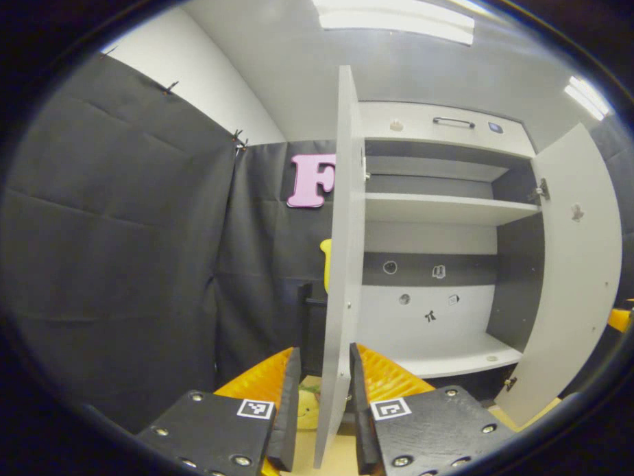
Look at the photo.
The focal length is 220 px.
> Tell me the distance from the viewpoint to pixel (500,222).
Around 54.4 cm
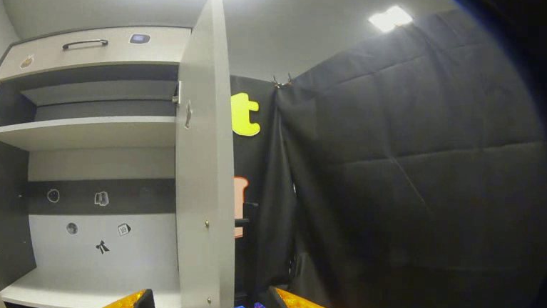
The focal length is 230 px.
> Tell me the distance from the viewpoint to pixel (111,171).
Around 55.8 cm
